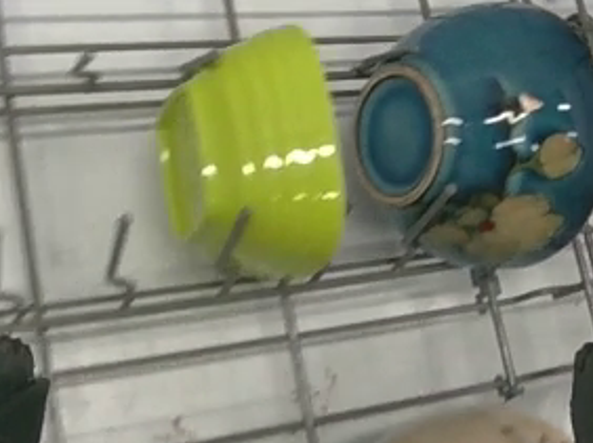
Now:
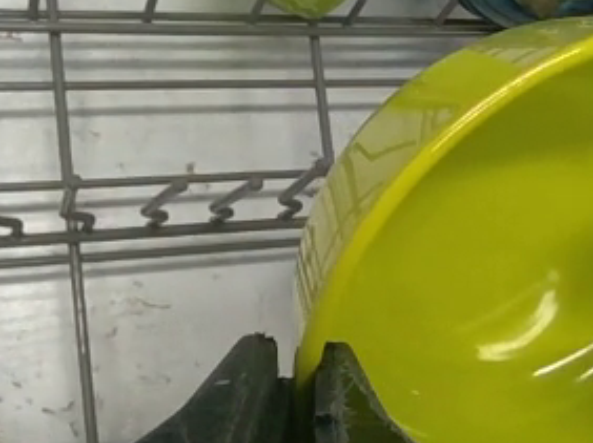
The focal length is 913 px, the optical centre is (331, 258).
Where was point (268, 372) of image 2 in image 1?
on the gripper
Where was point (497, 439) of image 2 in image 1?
out of view
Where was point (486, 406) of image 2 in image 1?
out of view
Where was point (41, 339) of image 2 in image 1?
out of view
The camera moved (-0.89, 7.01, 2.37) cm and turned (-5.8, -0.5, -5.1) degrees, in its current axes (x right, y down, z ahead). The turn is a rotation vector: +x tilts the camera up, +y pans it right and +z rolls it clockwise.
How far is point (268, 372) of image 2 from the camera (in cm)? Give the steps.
Match in image 1: it moves with the camera, so can't triangulate
Depth ≈ 12.5 cm
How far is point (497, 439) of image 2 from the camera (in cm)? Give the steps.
Match in image 1: out of view, so can't triangulate
Depth ≈ 18.8 cm
